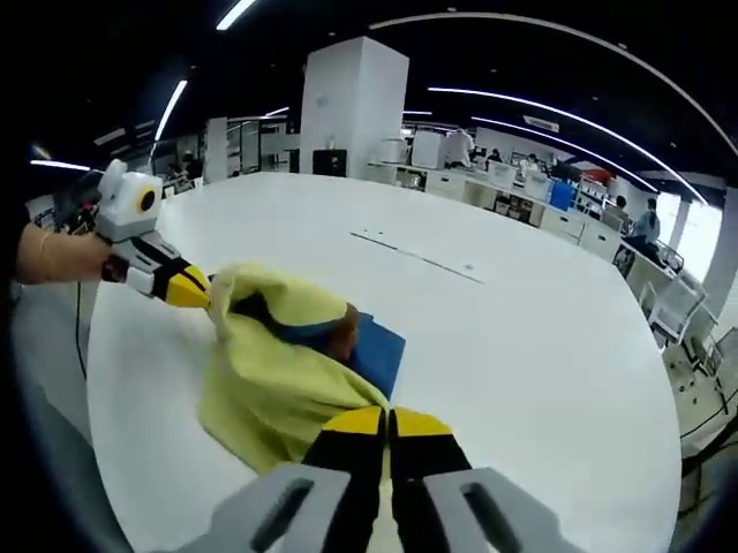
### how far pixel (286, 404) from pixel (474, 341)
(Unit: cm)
Close to 21.6 cm.

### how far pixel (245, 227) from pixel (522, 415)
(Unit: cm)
Close to 63.5 cm.

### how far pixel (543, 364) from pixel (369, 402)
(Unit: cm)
Close to 23.1 cm.

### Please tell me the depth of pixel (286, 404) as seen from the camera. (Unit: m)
0.112 m or so.

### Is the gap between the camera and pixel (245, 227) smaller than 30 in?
yes

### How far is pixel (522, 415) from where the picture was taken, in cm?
17.9 cm from the camera.

